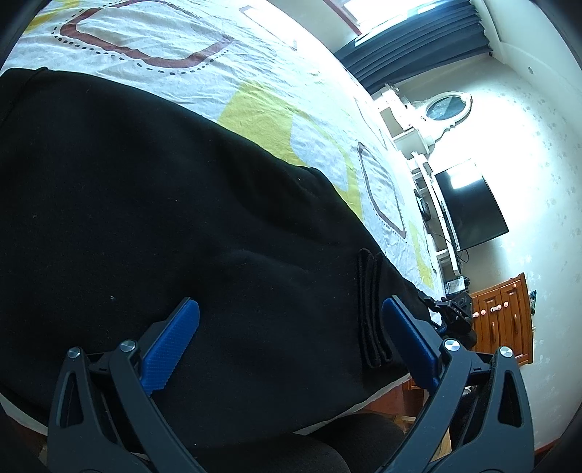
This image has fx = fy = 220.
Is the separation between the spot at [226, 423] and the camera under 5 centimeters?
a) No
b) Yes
a) No

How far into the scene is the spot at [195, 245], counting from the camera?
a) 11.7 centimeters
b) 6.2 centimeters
a) 11.7 centimeters

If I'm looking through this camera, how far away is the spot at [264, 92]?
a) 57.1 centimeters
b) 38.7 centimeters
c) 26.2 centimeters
c) 26.2 centimeters

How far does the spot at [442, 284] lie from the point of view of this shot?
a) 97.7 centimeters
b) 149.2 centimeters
b) 149.2 centimeters

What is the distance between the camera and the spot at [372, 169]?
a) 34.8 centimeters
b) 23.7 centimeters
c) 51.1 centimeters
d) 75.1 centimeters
c) 51.1 centimeters

